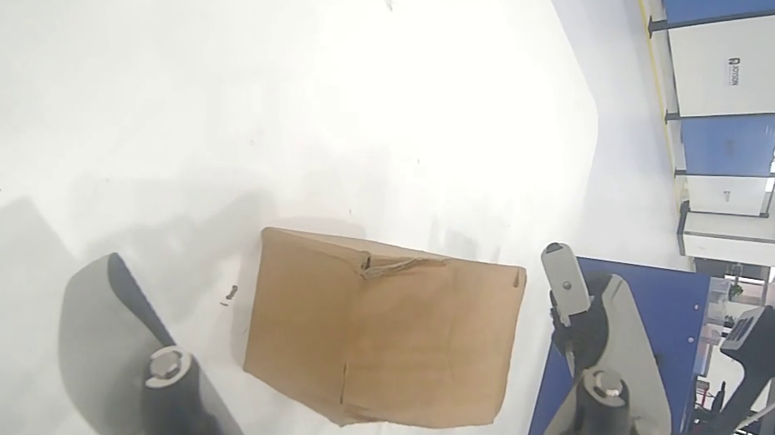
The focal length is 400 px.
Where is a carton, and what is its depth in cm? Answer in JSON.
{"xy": [379, 344], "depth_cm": 16.4}
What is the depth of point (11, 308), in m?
0.140
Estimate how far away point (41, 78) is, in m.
0.137
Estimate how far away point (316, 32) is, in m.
0.222
